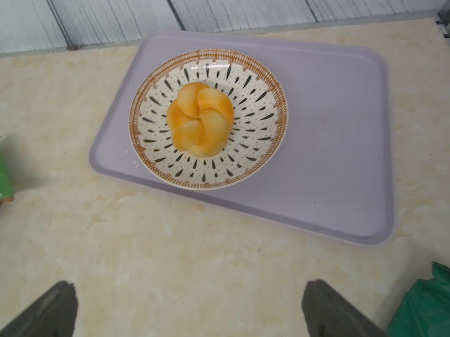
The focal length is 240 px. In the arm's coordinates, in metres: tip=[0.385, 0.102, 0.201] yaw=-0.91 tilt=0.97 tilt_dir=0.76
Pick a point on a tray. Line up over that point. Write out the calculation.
Tray: at (334, 148)
Where the gripper would land: (216, 285)
Gap right in the picture ~ 0.150 m
Gap up in the picture ~ 0.141 m
Picture right, in the arm's axes = (cos(yaw), sin(yaw)) = (cos(-0.91), sin(-0.91)) = (0.614, -0.790)
Picture up, in the arm's axes = (-sin(yaw), cos(yaw)) = (0.790, 0.614)
Move = gap right * picture right + gap up * picture up = 0.150 * (0.614, -0.790) + 0.141 * (0.790, 0.614) = (0.203, -0.032) m
Goal = tip + move = (0.385, 0.102) + (0.203, -0.032) = (0.588, 0.070) m
Distance to move = sqrt(0.203**2 + (-0.032)**2) = 0.206 m
Lined up before moving (within 0.02 m)? 0.206 >= 0.02, so no
